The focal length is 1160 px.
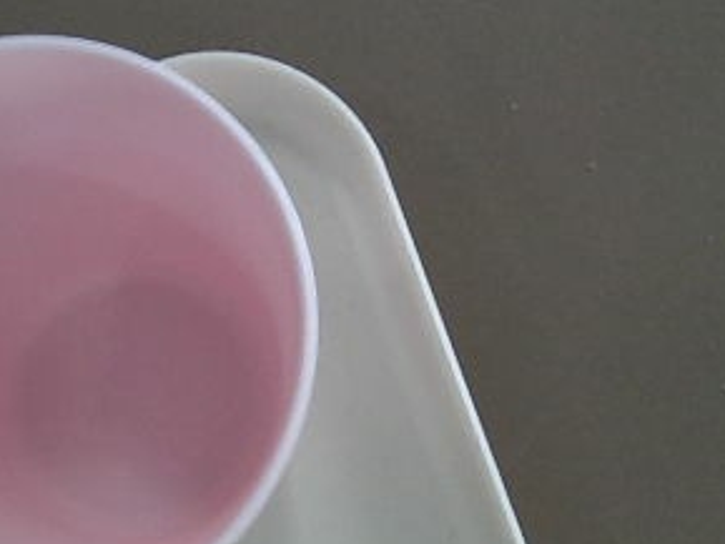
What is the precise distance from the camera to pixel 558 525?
0.722 ft

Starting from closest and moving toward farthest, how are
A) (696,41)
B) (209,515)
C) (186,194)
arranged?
(186,194) < (209,515) < (696,41)

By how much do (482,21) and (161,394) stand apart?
0.319 feet

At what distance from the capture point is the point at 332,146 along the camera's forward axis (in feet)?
0.76

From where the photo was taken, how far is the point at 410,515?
219 mm

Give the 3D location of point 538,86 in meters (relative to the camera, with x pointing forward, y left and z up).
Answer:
(0.238, -0.034, 0.036)

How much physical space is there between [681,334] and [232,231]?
0.304ft

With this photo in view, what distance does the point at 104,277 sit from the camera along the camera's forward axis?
0.22 m

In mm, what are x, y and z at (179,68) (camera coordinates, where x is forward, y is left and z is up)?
(238, 37, 41)

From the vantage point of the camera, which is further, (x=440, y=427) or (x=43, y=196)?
(x=440, y=427)

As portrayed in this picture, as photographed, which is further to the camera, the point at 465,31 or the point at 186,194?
the point at 465,31

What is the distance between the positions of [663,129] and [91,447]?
126 mm

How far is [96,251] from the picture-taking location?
215mm

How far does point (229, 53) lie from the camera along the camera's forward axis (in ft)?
0.78

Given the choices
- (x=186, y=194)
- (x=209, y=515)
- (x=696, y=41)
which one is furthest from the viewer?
(x=696, y=41)

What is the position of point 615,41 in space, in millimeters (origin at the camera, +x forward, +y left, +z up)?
(240, -48, 44)

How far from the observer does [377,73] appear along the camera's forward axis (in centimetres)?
23.9

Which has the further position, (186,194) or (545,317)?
(545,317)

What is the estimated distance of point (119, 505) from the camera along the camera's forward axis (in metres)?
0.21

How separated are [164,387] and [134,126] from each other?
69 millimetres

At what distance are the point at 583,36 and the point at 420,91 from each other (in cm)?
3.3

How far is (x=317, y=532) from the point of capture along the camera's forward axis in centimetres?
21.9

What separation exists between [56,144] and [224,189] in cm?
2.8
